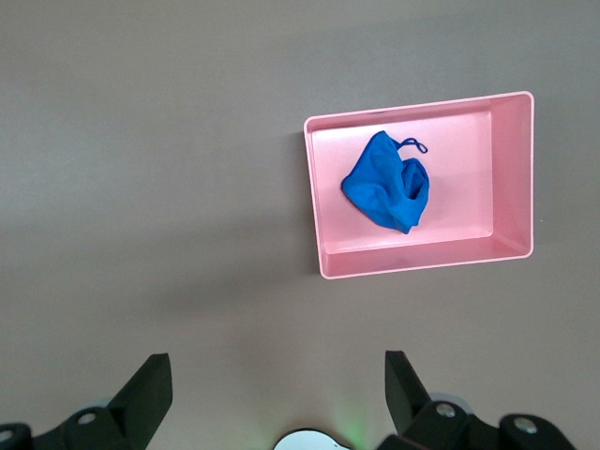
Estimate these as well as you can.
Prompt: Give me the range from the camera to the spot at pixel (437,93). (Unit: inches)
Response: 23.3 in

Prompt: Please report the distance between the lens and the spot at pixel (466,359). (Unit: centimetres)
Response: 68.2 cm

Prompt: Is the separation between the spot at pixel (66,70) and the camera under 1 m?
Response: yes

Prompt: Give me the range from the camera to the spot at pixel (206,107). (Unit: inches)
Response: 23.8 in

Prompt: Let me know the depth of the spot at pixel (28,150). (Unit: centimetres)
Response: 62.2 cm

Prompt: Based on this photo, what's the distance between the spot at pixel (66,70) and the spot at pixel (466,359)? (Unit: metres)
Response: 0.872 m

